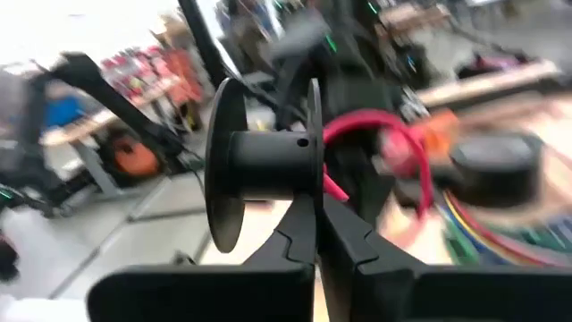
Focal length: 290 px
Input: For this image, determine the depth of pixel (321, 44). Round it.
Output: 25 centimeters
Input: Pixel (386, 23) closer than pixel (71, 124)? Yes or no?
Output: yes
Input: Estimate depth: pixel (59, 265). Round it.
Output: 225 centimeters
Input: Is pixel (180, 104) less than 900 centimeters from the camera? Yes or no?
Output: yes
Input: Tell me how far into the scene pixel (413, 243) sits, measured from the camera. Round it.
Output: 38 centimeters
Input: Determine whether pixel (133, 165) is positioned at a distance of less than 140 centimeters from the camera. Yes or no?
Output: no
